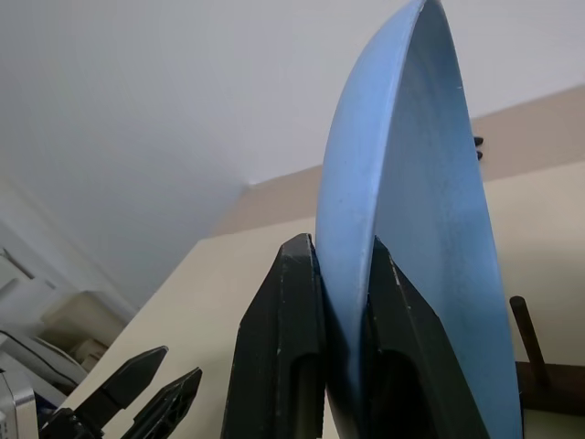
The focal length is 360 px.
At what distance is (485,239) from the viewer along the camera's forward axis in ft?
0.667

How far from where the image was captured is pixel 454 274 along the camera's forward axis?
0.189 meters

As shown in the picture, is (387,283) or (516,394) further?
(516,394)

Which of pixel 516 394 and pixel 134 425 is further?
pixel 134 425

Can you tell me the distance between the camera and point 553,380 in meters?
0.222

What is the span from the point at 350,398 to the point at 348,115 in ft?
0.182

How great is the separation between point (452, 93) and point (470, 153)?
3.8cm

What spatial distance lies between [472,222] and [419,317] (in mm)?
160

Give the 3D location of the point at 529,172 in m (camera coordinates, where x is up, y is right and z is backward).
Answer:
(0.052, 0.268, -0.397)

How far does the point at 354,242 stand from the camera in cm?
6.5

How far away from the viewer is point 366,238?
0.064 metres

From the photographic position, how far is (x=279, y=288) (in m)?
0.068

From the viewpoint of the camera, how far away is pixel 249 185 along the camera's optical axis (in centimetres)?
86.5

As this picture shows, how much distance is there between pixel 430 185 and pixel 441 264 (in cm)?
4.1

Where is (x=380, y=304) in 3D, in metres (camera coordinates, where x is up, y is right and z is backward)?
(-0.015, 0.016, -0.063)

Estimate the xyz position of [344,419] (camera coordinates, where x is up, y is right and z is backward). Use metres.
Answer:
(-0.037, 0.010, -0.066)

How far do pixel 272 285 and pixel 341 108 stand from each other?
0.043 meters

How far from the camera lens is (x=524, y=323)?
0.213m

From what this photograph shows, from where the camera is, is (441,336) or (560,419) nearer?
(441,336)

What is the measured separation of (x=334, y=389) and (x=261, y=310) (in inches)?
0.79

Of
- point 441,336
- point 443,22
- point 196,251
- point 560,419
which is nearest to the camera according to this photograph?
point 441,336

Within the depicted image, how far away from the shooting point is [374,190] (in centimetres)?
6.5

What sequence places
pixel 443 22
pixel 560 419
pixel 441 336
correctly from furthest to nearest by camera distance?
pixel 560 419
pixel 443 22
pixel 441 336
